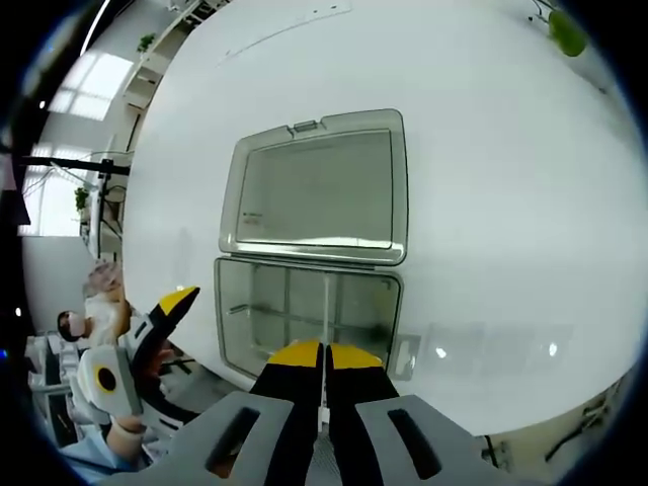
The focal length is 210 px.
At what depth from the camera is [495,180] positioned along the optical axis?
128 mm

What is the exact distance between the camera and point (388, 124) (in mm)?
137

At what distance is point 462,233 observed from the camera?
0.143 metres

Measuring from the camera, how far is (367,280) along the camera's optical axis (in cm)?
17.2

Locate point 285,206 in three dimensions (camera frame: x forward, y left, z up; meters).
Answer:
(0.172, 0.033, 0.034)

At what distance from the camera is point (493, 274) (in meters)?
0.131

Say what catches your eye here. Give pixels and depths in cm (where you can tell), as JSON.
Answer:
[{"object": "open box", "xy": [222, 304], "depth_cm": 18.4}, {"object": "clear divider", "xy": [326, 313]}]

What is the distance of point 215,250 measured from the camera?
0.807ft

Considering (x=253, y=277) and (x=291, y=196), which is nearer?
(x=291, y=196)

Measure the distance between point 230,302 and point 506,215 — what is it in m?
0.263

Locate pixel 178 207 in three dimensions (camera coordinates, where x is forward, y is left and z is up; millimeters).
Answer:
(288, 238, 67)

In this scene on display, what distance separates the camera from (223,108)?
25.1 cm

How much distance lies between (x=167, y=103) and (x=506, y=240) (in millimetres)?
735

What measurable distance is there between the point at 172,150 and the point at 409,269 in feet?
1.474

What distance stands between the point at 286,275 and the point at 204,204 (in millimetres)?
164

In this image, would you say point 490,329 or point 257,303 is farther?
point 257,303

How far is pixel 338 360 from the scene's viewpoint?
89 millimetres
